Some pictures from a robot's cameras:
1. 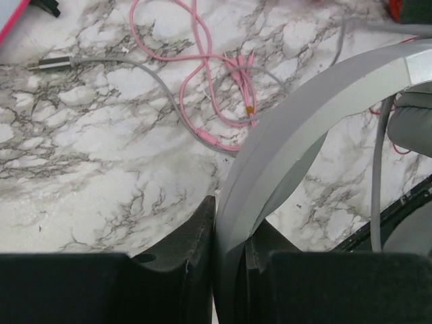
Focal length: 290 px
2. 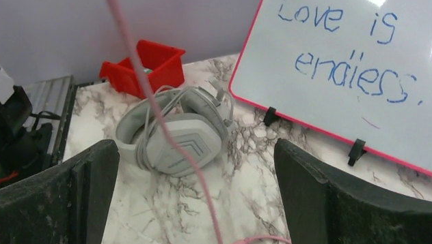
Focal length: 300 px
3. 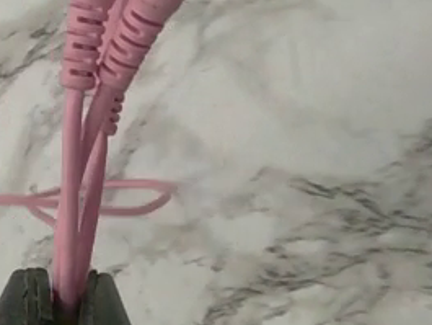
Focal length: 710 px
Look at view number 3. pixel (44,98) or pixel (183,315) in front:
pixel (183,315)
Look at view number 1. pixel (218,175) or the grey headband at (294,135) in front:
the grey headband at (294,135)
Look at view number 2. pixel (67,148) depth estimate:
0.553 m
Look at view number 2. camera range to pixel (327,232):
0.086 m
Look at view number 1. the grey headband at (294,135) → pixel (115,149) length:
0.336 m
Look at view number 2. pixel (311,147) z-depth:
0.505 m
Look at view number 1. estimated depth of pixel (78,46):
0.379 m
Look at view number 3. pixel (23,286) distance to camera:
0.124 m
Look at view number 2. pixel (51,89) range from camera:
0.711 m
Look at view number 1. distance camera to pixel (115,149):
0.384 m
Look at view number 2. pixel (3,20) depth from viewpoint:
0.622 m
